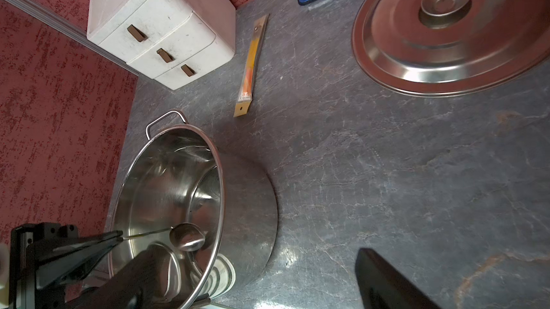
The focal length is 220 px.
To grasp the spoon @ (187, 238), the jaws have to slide left.
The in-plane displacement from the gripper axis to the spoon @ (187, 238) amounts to 13 cm left and 27 cm down.
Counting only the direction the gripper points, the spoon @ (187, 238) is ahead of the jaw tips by 24 cm.
